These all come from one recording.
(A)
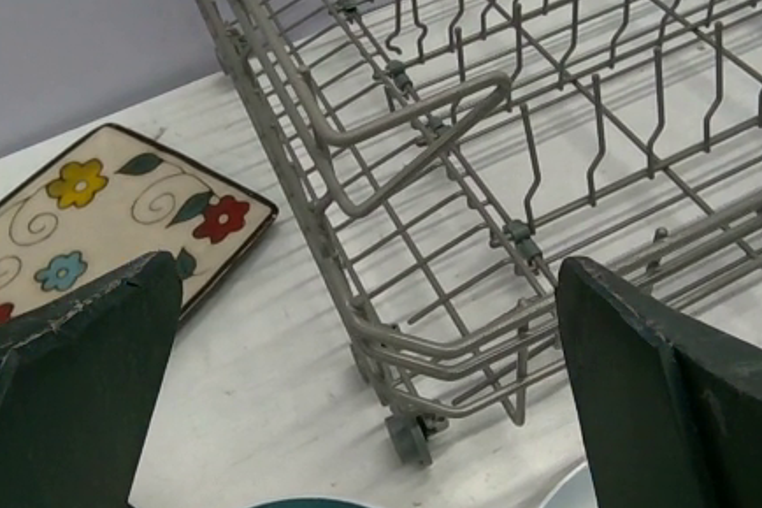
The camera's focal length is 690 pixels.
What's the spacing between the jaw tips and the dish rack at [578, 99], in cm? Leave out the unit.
42.5
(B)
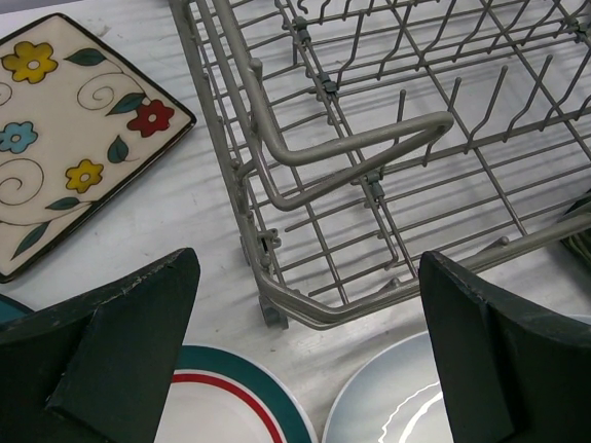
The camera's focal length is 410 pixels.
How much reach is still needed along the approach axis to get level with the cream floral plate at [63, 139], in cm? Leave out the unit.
20.2
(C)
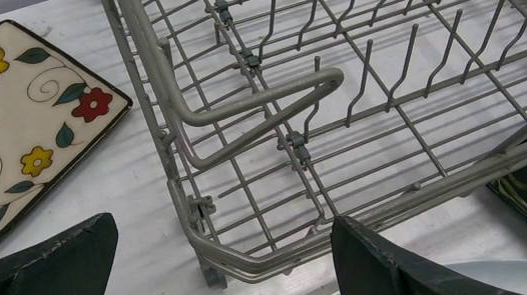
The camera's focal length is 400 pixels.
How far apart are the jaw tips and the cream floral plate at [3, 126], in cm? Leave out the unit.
35.3
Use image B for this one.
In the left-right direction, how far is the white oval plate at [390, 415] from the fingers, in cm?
right: 5.6
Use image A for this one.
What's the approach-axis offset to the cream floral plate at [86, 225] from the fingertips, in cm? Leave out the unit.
22.8
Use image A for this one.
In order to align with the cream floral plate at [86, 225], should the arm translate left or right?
left
